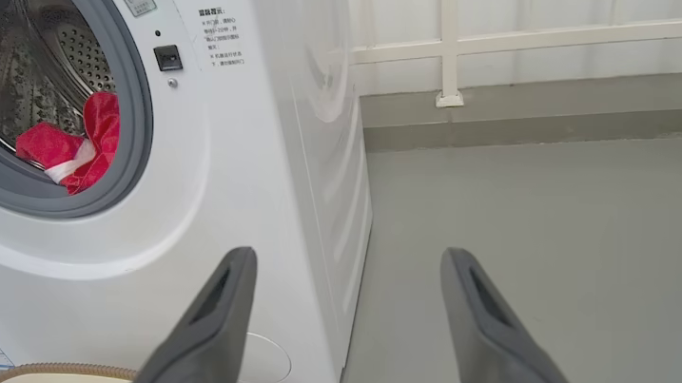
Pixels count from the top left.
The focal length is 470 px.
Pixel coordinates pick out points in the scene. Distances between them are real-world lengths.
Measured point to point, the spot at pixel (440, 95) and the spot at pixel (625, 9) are 47.2 cm apart.
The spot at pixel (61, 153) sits 57.8 cm from the camera.
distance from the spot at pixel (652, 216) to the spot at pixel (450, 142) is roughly 46.8 cm
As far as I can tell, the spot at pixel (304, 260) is 49.4 cm from the camera.
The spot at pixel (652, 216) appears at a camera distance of 84.8 cm.
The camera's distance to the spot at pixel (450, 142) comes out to 117.4 cm.
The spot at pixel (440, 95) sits 120.7 cm from the camera.
